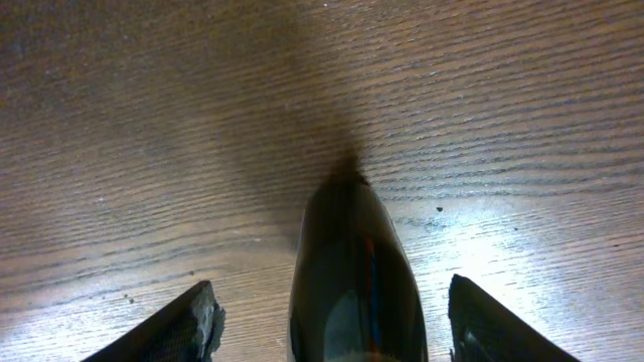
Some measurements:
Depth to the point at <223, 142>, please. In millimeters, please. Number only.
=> 131
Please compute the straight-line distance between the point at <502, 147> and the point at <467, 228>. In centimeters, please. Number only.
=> 3.7
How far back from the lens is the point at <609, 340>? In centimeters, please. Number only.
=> 15.7
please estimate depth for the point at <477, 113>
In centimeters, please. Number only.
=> 12.5
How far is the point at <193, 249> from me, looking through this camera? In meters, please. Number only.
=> 0.147
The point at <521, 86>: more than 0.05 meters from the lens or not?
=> yes
